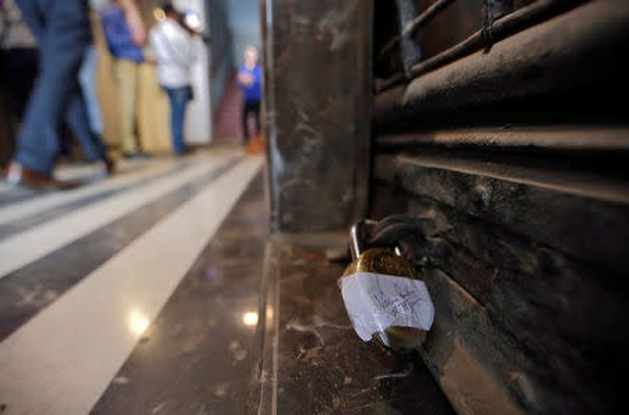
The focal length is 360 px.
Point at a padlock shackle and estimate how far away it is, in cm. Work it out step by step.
Location: (359, 236)
Edge pixels: (352, 259), (366, 220)
Span in the image = √((366 − 352)² + (259 − 220)²) = 41 px
Real span ≈ 3.0 cm
Distance = focal length × real span ÷ span in the image = 360 × 3.0 ÷ 41 = 26.3 cm
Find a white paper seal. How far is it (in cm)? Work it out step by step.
Location: (386, 302)
Edge pixels: (343, 296), (434, 309)
Span in the image = √((434 − 343)² + (309 − 296)²) = 92 px
Real span ≈ 5.6 cm
Distance = focal length × real span ÷ span in the image = 360 × 5.6 ÷ 92 = 21.9 cm
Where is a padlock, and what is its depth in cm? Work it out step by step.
Location: (387, 268)
Edge pixels: (359, 222), (410, 350)
Span in the image = √((410 − 359)² + (350 − 222)²) = 138 px
Real span ≈ 8.9 cm
Distance = focal length × real span ÷ span in the image = 360 × 8.9 ÷ 138 = 23.2 cm
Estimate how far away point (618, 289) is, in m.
0.169
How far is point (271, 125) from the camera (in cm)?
33.6
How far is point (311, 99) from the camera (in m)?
0.331
